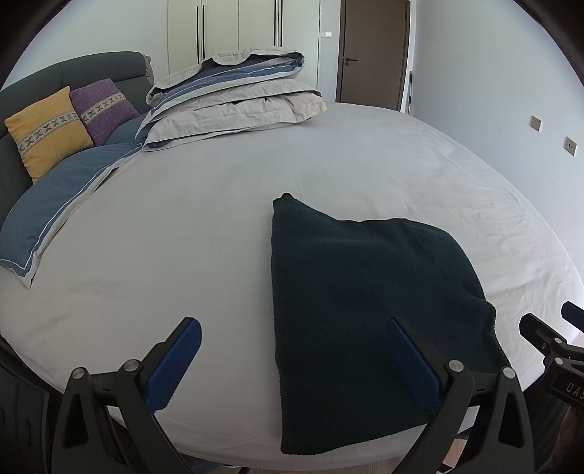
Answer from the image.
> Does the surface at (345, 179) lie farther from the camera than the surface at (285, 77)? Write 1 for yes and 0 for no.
0
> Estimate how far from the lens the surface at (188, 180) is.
48.0 cm
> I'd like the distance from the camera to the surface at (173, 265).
29.9 cm
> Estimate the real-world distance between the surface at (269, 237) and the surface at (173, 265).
15.1 cm
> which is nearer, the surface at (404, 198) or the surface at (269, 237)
The surface at (269, 237)
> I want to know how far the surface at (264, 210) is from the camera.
39.2 cm
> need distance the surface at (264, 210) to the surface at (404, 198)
30.2 cm
